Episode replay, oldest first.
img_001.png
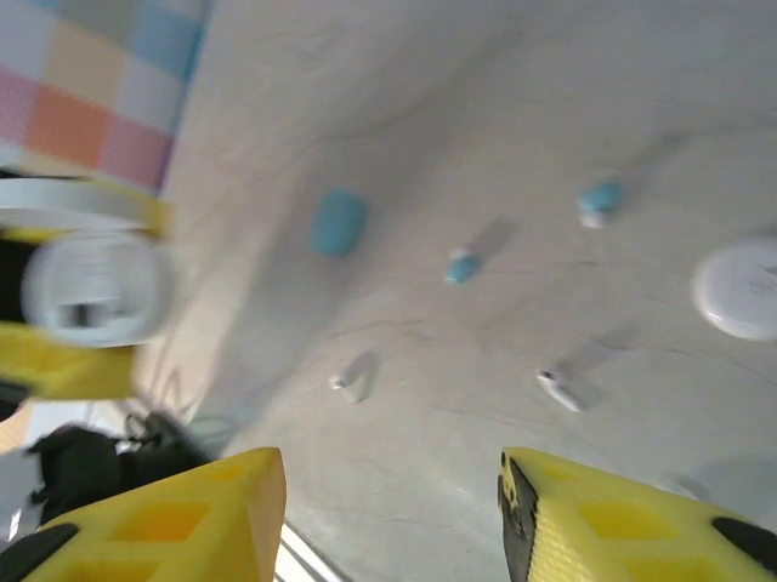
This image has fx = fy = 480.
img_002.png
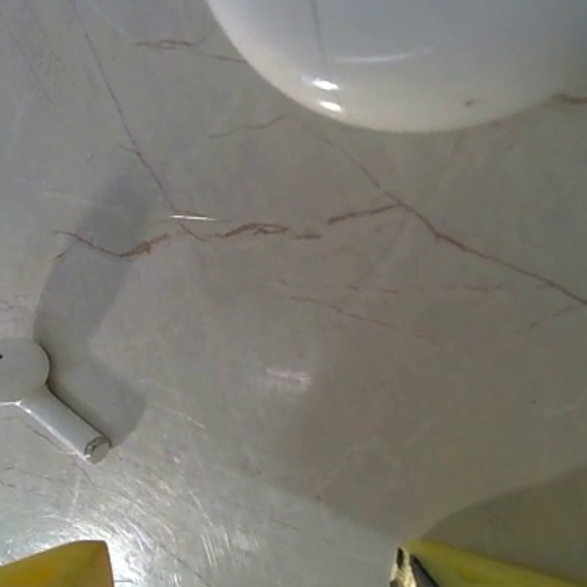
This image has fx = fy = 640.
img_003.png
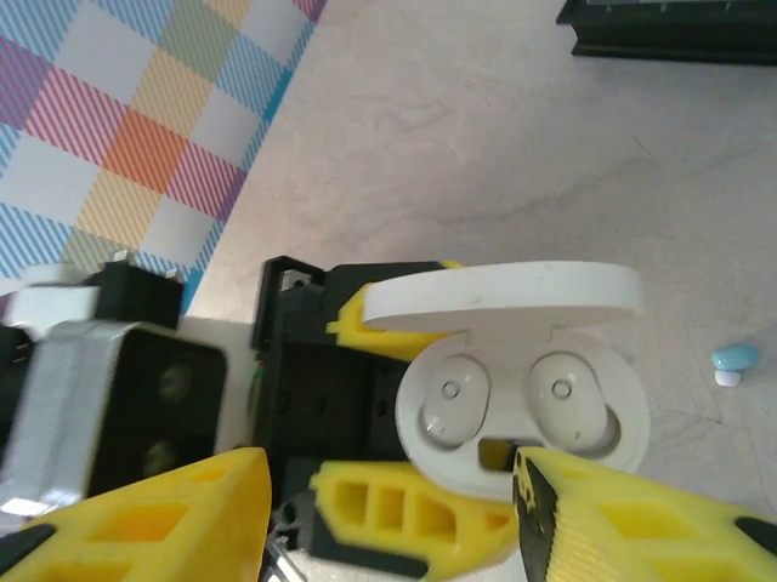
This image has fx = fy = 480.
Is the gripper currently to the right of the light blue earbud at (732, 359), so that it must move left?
no
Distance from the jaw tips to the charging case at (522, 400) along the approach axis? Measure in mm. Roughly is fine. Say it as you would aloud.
twenty millimetres
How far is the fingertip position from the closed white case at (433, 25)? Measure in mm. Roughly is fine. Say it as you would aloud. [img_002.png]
seventy-five millimetres
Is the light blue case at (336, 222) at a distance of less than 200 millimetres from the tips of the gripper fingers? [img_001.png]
no
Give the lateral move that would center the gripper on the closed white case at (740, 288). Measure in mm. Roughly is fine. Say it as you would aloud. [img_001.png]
one hundred sixty-seven millimetres right
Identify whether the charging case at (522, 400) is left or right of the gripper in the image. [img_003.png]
right
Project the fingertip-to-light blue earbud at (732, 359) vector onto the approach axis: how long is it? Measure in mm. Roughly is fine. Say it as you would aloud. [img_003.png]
one hundred sixty millimetres
